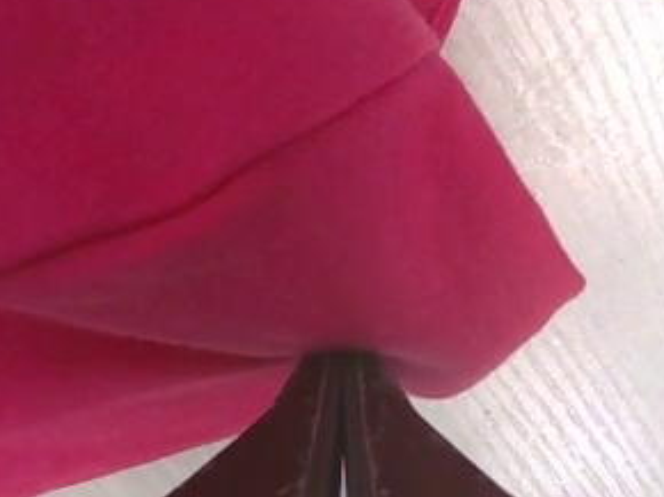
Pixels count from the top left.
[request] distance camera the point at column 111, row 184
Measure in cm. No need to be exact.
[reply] Somewhere near 13 cm.
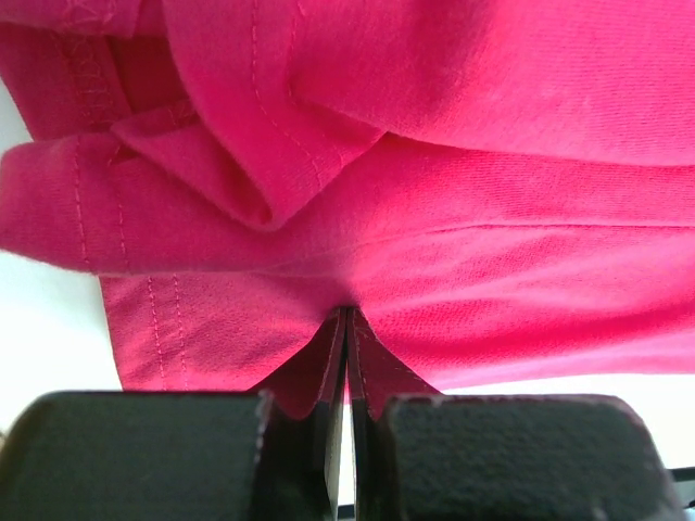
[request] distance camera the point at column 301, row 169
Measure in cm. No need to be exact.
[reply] Somewhere near 9 cm.
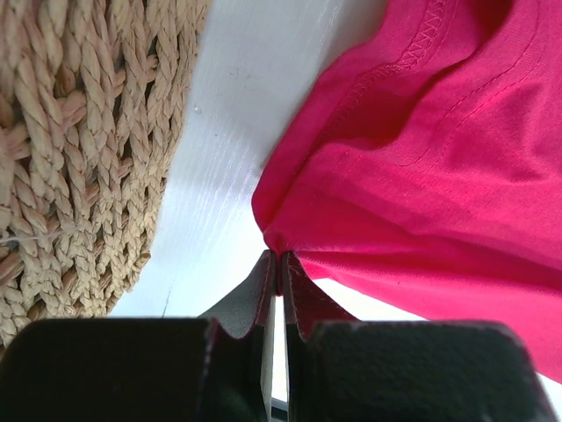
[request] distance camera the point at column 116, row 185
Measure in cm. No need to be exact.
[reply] Somewhere near 11 cm.
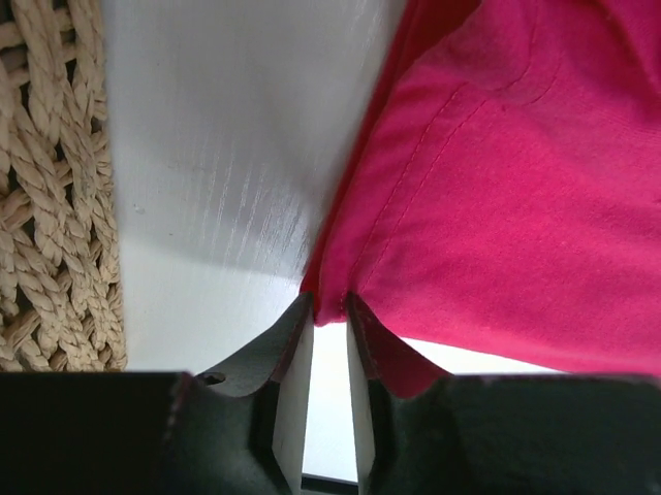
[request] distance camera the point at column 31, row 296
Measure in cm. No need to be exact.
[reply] Somewhere near 10 cm.
